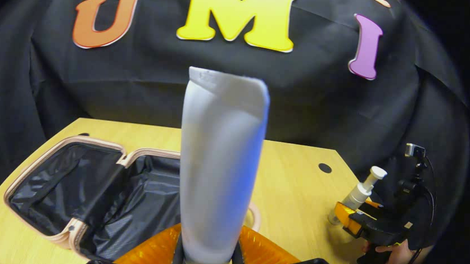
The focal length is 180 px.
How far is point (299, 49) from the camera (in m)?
0.402
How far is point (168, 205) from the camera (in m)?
0.326
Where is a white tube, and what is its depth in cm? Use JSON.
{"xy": [226, 105], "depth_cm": 5.7}
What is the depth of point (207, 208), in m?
0.074
